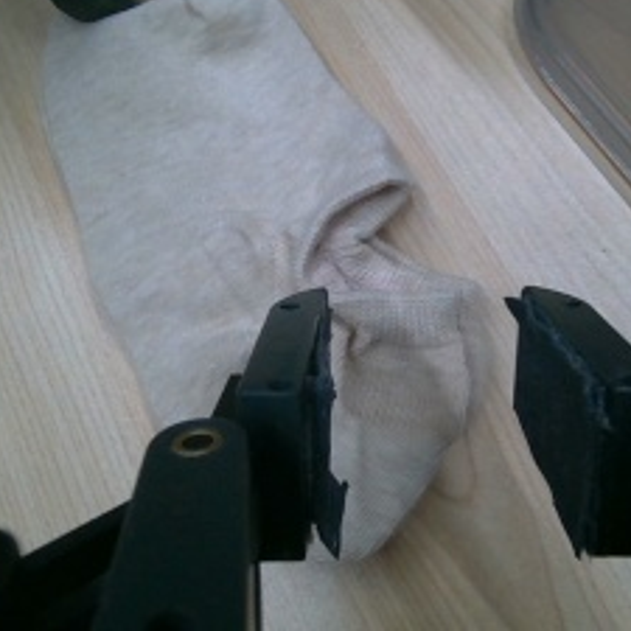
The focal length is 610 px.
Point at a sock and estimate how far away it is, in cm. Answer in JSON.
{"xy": [225, 211], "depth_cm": 16.8}
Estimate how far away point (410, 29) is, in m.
0.19
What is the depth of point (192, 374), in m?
0.15
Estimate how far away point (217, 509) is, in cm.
5.7
